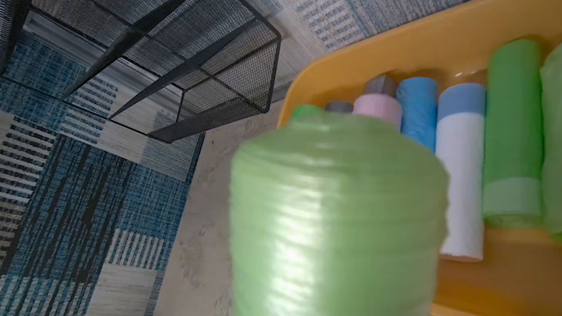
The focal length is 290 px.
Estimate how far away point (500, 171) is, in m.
0.23
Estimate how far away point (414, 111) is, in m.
0.29
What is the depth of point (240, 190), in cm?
6.2
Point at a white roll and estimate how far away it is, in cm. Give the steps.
Pixel: (458, 144)
Edges: (459, 258), (460, 84)
Size in pixels = √((460 − 459)² + (258 − 84)²) = 174 px
True size ≈ 14.9 cm
Distance from the camera = focal length × true size / size in pixels = 290 × 14.9 / 174 = 24.8 cm
